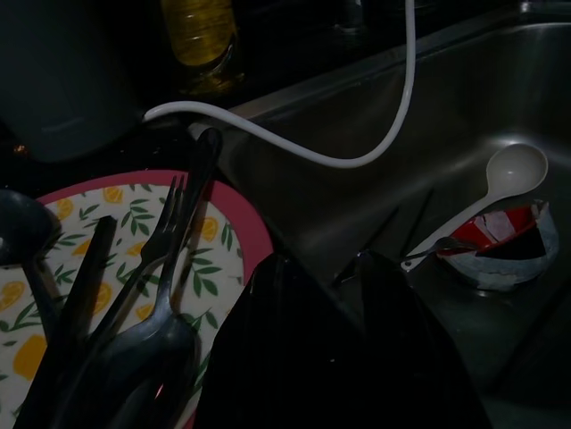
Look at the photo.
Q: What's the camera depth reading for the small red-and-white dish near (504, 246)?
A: Roughly 35.6 cm from the viewpoint.
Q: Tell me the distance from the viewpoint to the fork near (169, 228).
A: Approximately 19.2 cm.
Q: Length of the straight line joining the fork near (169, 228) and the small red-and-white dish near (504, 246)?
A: My estimate is 32.6 cm.
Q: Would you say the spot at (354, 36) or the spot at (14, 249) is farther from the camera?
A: That would be the spot at (354, 36).
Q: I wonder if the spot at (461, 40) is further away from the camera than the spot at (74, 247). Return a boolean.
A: True
